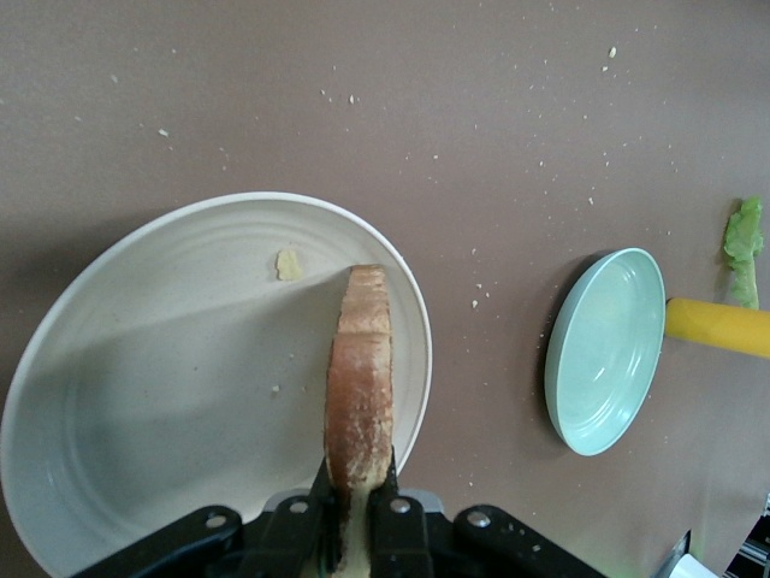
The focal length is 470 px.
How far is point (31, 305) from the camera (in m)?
0.177
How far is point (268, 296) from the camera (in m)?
0.227
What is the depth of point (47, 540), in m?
0.173
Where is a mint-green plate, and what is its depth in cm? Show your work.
Location: (603, 351)
Endpoints: (575, 452), (632, 248)
Apparent span = √((632 − 575)² + (452 − 248)²) = 212 px
True span ≈ 19.3 cm
Depth = focal length × true span ÷ apparent span = 470 × 19.3 ÷ 212 = 42.8 cm
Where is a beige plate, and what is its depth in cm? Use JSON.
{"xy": [157, 363], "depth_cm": 19.7}
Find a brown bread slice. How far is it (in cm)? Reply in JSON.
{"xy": [357, 384], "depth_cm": 12.3}
